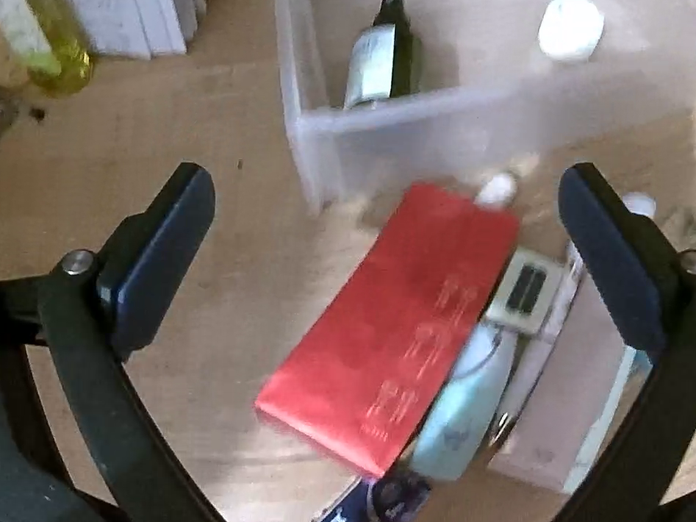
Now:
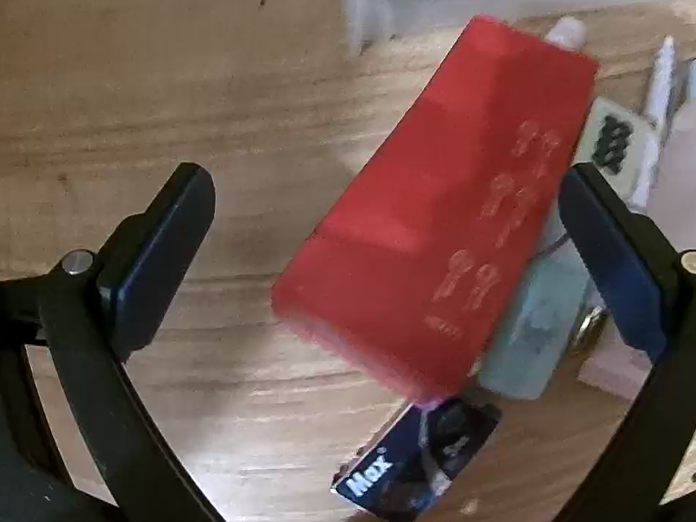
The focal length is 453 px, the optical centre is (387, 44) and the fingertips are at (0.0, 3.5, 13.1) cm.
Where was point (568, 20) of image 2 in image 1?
[499, 179]
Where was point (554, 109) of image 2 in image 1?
[475, 265]
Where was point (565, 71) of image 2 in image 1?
[488, 231]
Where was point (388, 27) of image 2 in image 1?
[343, 191]
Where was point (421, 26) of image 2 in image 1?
[372, 188]
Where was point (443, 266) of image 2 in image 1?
[375, 391]
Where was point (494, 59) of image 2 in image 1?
[425, 226]
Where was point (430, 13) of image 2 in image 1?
[380, 177]
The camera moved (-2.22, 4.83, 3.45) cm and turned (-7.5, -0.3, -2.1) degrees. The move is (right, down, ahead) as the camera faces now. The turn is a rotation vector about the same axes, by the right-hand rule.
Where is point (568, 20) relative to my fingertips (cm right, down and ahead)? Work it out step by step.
Match in image 1: (499, 179)
Lens distortion: too large to triangulate
Depth ≈ 18.1 cm
Right of the camera ≈ 7.7 cm
Down from the camera ≈ -1.0 cm
Offset = (right, down, depth) - fingertips = (7.7, -1.0, 18.1) - (0.0, 3.5, 13.1) = (7.7, -4.5, 5.0) cm
Would closing now pinch that exact spot? no
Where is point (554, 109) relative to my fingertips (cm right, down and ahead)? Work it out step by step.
Match in image 1: (475, 265)
Lens distortion: too large to triangulate
Depth ≈ 14.5 cm
Right of the camera ≈ 5.7 cm
Down from the camera ≈ 2.2 cm
Offset = (right, down, depth) - fingertips = (5.7, 2.2, 14.5) - (0.0, 3.5, 13.1) = (5.7, -1.3, 1.4) cm
Would closing now pinch that exact spot? no
